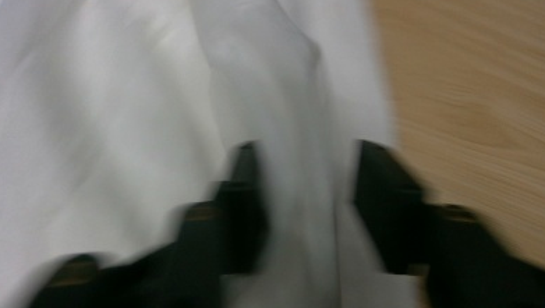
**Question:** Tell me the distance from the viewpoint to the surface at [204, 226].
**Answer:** It's 6.6 centimeters away.

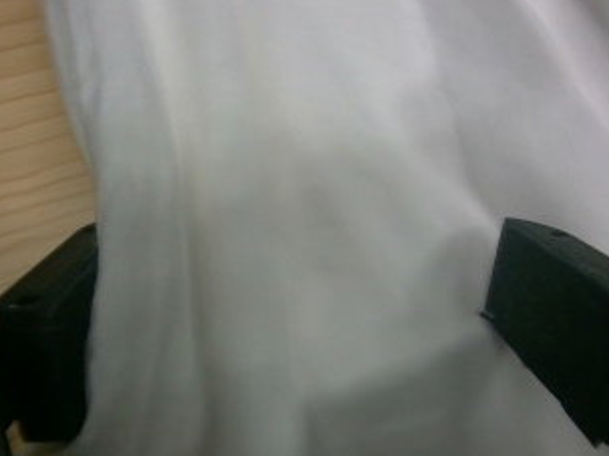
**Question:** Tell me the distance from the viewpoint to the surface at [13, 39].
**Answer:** It's 13.2 centimeters away.

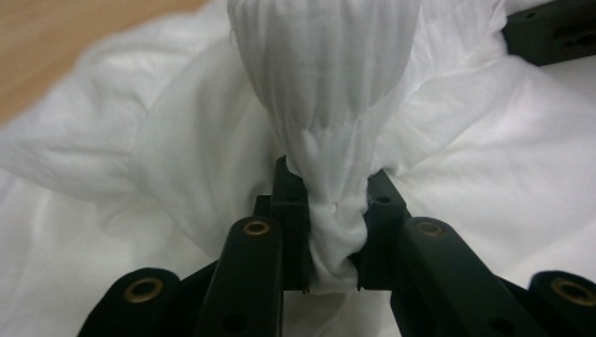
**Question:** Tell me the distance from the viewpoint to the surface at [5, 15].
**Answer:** It's 19.9 centimeters away.

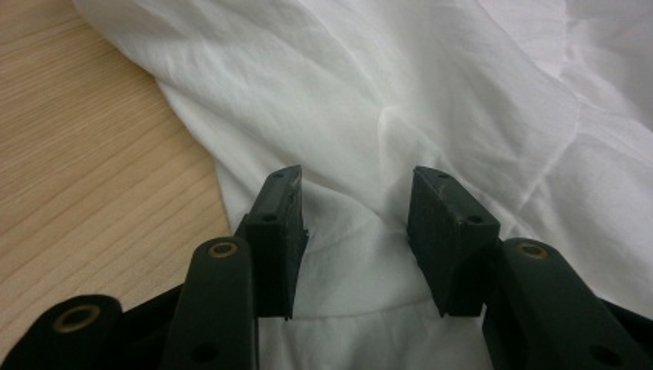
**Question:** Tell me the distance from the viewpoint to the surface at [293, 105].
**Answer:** It's 12.8 centimeters away.

